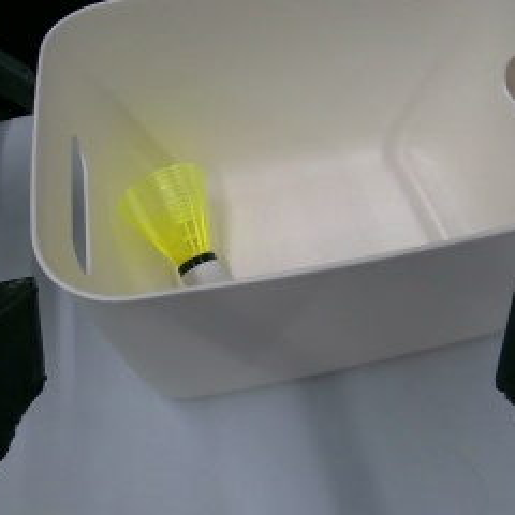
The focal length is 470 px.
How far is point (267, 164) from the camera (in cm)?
35.9
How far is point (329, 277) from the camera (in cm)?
15.7
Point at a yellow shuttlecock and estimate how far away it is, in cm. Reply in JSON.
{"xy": [172, 219], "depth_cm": 29.6}
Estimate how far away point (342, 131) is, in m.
0.35
